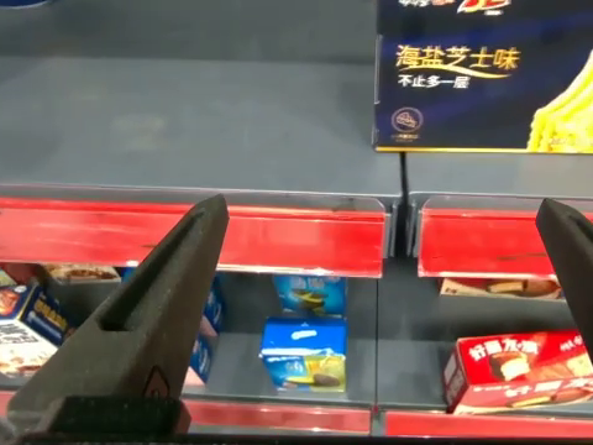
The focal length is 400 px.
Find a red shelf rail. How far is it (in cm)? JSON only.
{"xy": [321, 241], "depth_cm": 22.3}
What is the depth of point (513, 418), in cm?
51.2
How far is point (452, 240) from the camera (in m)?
0.22
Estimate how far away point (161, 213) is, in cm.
22.1
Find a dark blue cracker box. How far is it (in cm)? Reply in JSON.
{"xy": [304, 344], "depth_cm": 44.7}
